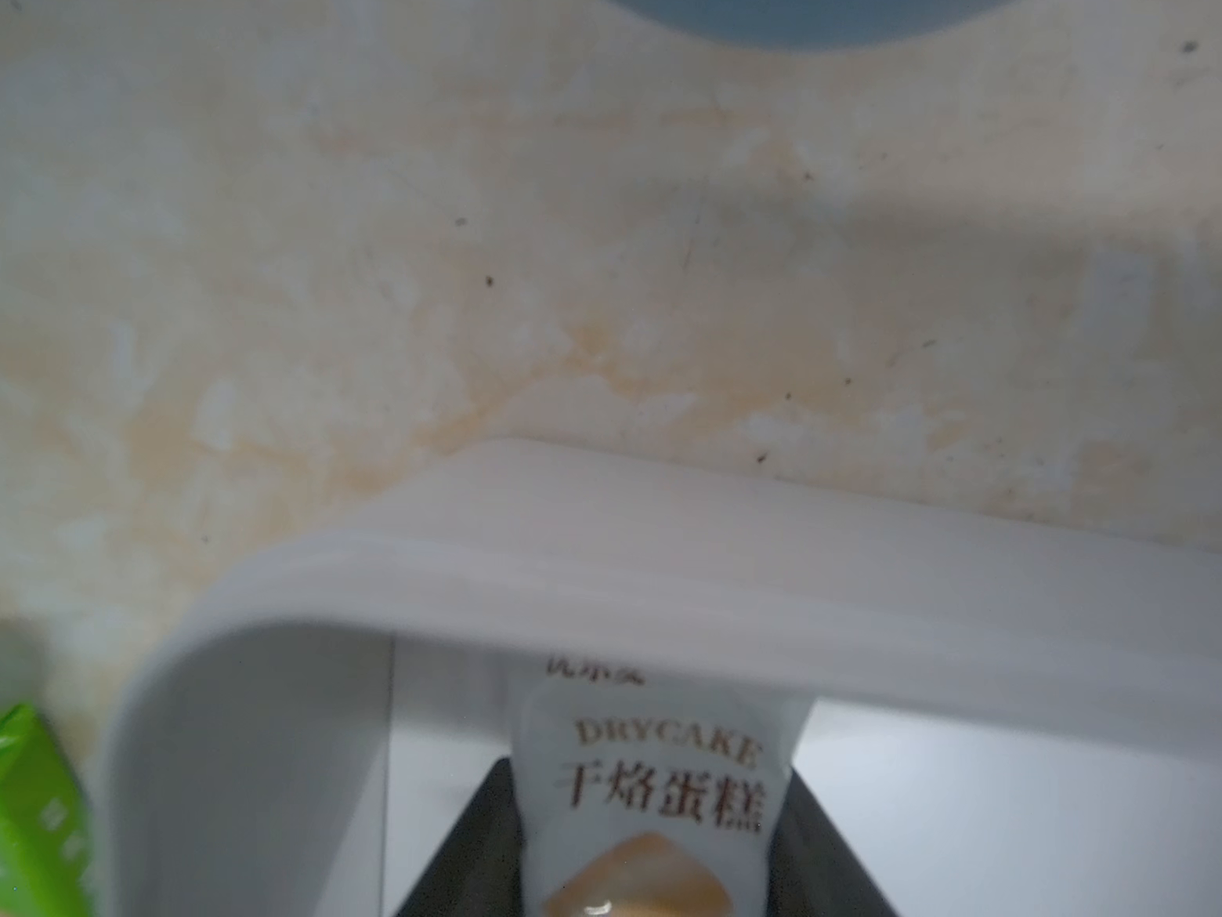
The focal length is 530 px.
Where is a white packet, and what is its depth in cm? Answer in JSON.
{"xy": [673, 797], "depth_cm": 6.3}
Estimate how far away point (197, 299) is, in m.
0.09
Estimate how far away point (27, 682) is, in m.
0.10
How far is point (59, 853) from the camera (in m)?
0.10
